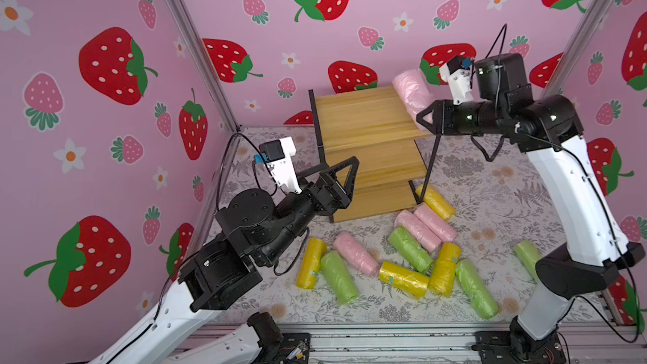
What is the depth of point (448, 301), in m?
0.83
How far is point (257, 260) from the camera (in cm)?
46.1
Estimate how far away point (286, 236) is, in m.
0.46
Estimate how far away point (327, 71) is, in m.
1.09
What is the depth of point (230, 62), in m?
1.05
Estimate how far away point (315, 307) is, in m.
0.82
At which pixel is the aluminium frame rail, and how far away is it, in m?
(344, 358), 0.746 m
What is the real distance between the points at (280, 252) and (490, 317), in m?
0.60
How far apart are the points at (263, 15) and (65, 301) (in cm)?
81.4
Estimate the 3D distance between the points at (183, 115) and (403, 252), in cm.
76.5
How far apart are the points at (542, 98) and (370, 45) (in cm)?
66.9
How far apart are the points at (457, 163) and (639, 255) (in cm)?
69.5
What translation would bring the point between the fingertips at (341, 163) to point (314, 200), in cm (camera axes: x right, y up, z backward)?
-3.5, -5.6, 8.3
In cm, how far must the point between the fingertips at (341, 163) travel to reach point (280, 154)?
12.2
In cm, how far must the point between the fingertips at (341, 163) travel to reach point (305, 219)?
12.8
